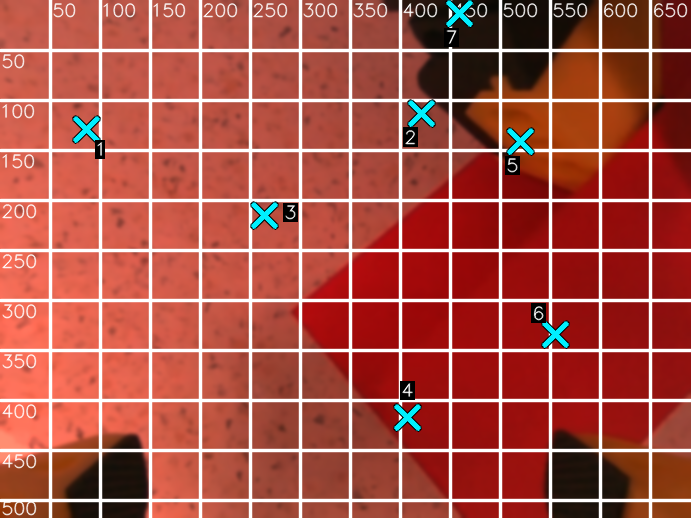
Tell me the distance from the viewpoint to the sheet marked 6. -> 16.4 cm
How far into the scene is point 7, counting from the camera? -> 9.5 cm
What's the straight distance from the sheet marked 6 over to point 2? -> 7.7 cm
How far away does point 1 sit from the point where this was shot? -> 16.2 cm
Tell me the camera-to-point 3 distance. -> 16.5 cm
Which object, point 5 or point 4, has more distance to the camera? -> Point 4
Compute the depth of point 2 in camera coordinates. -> 17.5 cm
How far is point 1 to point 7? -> 11.5 cm
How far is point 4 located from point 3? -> 6.9 cm
